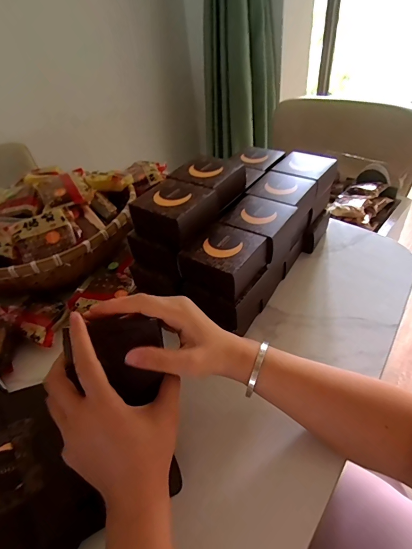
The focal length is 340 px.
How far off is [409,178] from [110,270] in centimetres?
77.1

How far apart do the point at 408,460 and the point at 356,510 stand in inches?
7.94

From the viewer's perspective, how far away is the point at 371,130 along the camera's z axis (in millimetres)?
864

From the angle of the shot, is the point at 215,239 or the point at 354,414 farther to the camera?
the point at 215,239

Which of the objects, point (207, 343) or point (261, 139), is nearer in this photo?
point (207, 343)

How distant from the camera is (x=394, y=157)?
861mm

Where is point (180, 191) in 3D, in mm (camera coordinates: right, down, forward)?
(-35, -113, 456)

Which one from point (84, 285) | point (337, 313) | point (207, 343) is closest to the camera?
point (207, 343)

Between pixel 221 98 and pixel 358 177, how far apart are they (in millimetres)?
757

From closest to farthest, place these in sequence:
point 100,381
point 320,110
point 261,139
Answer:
point 100,381 → point 320,110 → point 261,139

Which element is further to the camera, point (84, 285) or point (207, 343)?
point (84, 285)

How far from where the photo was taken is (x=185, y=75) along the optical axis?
1665mm

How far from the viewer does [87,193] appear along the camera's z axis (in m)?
0.568

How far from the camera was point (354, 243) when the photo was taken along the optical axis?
61.5cm

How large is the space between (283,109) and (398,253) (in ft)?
2.120

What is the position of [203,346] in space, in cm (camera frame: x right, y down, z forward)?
(-0.2, 6.6, 31.2)

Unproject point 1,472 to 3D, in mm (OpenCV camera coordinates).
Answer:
(-201, 195, 331)

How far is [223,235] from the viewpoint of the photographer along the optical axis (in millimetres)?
450

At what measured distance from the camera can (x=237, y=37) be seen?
4.068 ft

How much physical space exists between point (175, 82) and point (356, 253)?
149.7 centimetres

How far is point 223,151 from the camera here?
1.488 m

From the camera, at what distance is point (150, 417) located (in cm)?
29.0

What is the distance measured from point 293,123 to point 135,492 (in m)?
1.020
